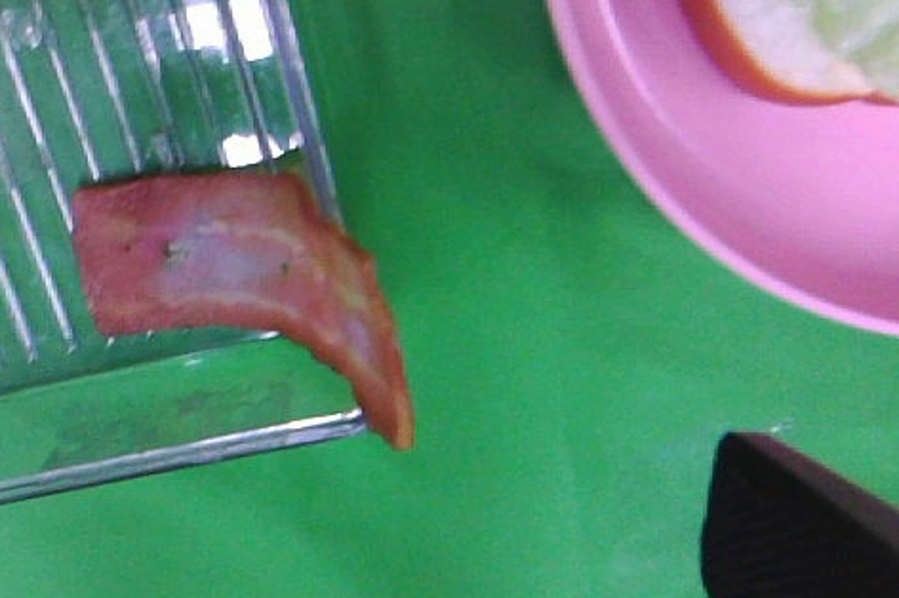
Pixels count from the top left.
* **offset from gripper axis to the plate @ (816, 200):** Right 11.9 centimetres; up 0.5 centimetres.
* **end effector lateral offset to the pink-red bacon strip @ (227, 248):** Left 2.4 centimetres.
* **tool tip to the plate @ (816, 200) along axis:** 11.5 centimetres.
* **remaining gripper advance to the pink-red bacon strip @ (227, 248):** 12.3 centimetres.
